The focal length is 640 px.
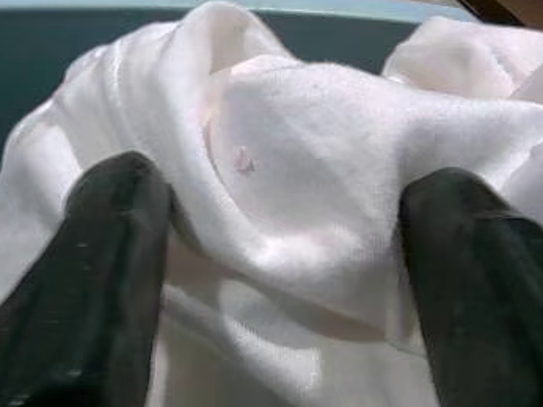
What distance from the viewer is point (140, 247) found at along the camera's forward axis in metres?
0.075

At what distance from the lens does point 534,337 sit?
0.212ft

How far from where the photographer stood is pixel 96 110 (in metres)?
0.121

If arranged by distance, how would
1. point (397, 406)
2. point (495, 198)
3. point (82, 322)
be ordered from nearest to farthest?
point (82, 322), point (495, 198), point (397, 406)

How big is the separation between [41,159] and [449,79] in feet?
0.286

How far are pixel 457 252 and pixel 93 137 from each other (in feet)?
0.243

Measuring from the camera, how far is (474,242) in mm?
77

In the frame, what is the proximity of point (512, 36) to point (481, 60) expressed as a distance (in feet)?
0.038

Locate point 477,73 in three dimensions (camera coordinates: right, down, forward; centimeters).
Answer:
(4.2, -2.7, 12.9)

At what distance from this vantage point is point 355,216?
94 millimetres

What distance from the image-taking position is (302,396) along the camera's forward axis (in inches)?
4.19

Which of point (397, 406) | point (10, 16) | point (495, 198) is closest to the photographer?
point (495, 198)

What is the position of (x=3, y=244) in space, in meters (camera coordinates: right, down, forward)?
(-0.059, 0.009, 0.135)

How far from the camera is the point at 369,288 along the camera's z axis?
0.321 feet

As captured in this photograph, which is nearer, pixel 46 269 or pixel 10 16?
pixel 46 269

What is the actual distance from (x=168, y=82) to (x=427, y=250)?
53mm

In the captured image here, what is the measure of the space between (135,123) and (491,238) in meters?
0.065

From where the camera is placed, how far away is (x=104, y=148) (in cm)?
11.9

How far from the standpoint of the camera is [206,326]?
109 millimetres

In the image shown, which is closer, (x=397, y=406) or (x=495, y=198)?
(x=495, y=198)

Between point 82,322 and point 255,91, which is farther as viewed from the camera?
point 255,91

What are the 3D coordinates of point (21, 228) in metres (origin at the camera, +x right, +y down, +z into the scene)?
(-0.053, 0.005, 0.131)
